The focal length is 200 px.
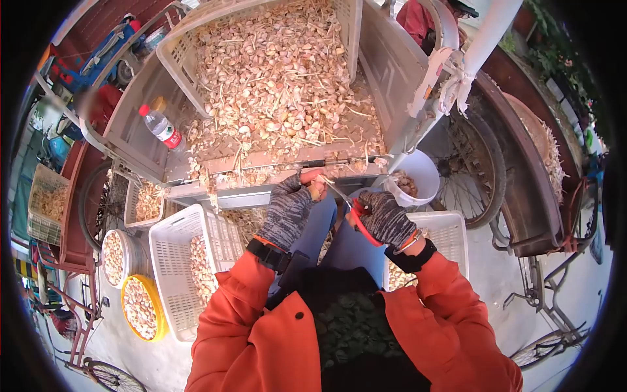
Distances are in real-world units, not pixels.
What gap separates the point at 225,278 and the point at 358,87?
0.672 metres

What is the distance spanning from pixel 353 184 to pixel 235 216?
61.3 centimetres

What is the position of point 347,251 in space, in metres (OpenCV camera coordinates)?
(0.081, 0.125, 0.474)

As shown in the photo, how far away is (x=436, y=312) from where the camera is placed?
250 mm

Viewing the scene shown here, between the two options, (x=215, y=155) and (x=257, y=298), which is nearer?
(x=257, y=298)

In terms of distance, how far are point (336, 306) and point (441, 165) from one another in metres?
0.758

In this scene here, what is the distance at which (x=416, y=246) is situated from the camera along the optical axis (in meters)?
0.297

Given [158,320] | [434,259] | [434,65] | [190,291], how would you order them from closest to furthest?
[434,65]
[434,259]
[158,320]
[190,291]

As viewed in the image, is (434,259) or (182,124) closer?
(434,259)

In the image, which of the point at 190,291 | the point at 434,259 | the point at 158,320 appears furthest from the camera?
the point at 190,291

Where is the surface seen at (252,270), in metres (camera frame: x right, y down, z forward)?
(-0.092, 0.106, 0.281)

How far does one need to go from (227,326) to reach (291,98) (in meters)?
0.551

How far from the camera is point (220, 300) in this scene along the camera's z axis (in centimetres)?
25.9

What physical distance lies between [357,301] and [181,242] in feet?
3.199

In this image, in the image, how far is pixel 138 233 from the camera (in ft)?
3.161

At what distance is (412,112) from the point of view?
1.048 ft

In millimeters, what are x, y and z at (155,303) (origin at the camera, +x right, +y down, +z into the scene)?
(-669, 439, 564)

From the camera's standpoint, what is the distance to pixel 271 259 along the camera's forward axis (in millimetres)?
298

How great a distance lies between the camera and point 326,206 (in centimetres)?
49.0

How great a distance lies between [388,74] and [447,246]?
0.763m

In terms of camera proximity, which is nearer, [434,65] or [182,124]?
[434,65]

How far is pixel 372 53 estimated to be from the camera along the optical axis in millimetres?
547

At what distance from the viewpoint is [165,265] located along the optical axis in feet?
2.284
